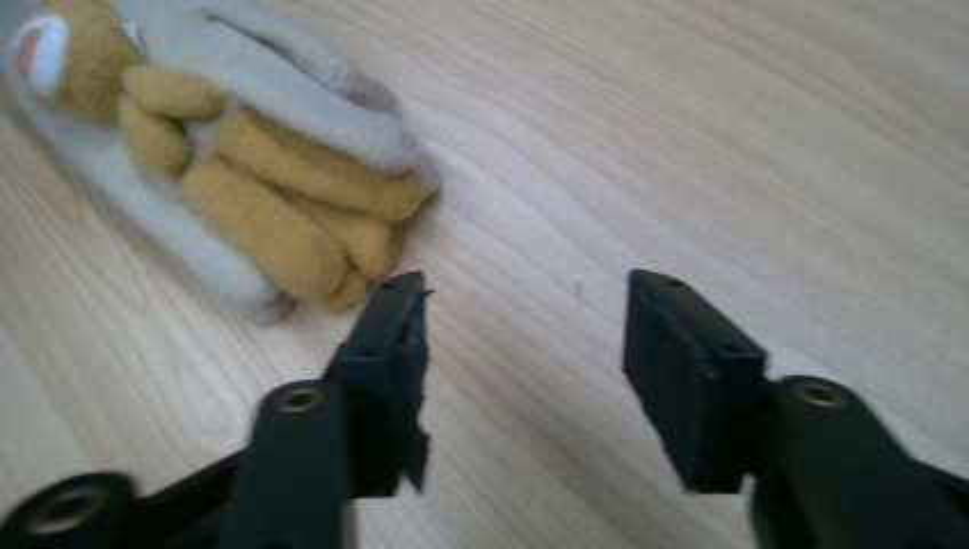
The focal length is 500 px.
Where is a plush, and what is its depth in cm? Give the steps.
Pixel: (215, 101)
Opposite edges: (139, 221), (307, 31)
Size in pixels = √((307 - 139)² + (221 - 31)²) = 254 px
Real size ≈ 8.4 cm
Distance = focal length · real size / size in pixels = 500 · 8.4 / 254 = 16.5 cm
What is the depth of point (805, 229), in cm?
15.9
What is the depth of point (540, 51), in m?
0.199
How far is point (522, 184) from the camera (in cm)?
17.5
